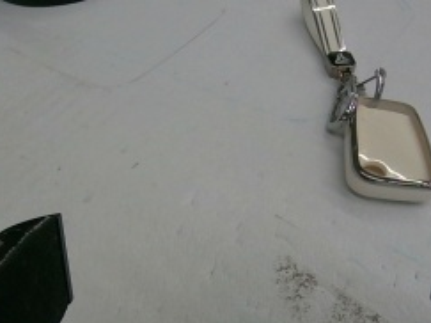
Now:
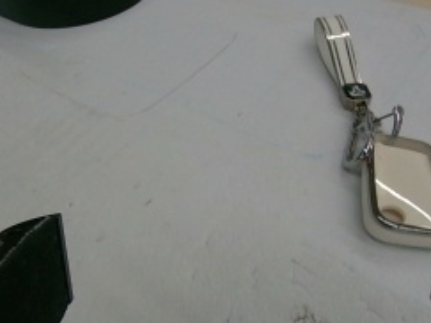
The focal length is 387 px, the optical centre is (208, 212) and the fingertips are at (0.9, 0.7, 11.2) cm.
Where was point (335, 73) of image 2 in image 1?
[320, 43]
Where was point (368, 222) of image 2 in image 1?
[350, 178]
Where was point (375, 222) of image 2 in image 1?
[357, 177]
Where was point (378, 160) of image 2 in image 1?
[360, 121]
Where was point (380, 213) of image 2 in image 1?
[362, 169]
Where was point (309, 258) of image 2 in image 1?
[292, 213]
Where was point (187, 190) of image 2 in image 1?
[173, 153]
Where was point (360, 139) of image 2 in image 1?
[344, 103]
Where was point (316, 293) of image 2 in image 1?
[299, 245]
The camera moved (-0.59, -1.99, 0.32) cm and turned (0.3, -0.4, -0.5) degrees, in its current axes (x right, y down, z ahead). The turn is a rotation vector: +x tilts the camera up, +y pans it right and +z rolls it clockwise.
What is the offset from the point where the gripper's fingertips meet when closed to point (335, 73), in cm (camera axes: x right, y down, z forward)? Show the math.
Same point in image 1: (320, 43)
Lens distortion: small
Corrected for the turn = (320, 43) rotated by (-0.3, 0.4, 0.5) degrees = (324, 46)
Shift in y = 46 - 73 = -27 px
Pixels from centre = 46 - 212 = -166 px
Depth = (focal length × move down - pixels from centre × move ahead) / shift = (387 × (-1.99) - (-166) × 0.32) / (-27) = (-770.13 - (-53.12)) / (-27) = -717.01 / (-27) = 26.6 cm
Right of the camera = (x - centre x) × depth / focal length = (335 - 208) × 26.6 / 387 = 8.7 cm
Down from the camera = (y - centre y) × depth / focal length = (73 - 212) × 26.6 / 387 = -9.6 cm
From the fingertips = (right, down, depth) - fingertips = (8.7, -9.6, 26.6) - (0.9, 0.7, 11.2) = (7.8, -10.3, 15.4) cm
Between the fingers? no
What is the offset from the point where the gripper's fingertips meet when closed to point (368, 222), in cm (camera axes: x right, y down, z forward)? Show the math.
Same point in image 1: (350, 178)
Lens distortion: small
Corrected for the turn = (350, 178) rotated by (-0.3, 0.4, 0.5) degrees = (353, 181)
Shift in y = 181 - 222 = -41 px
Pixels from centre = 181 - 212 = -31 px
Depth = (focal length × move down - pixels from centre × move ahead) / shift = (387 × (-1.99) - (-31) × 0.32) / (-41) = (-770.13 - (-9.92)) / (-41) = -760.21 / (-41) = 18.5 cm
Right of the camera = (x - centre x) × depth / focal length = (368 - 208) × 18.5 / 387 = 7.6 cm
Down from the camera = (y - centre y) × depth / focal length = (222 - 212) × 18.5 / 387 = 0.5 cm
From the fingertips = (right, down, depth) - fingertips = (7.6, 0.5, 18.5) - (0.9, 0.7, 11.2) = (6.7, -0.2, 7.3) cm
Between the fingers? no
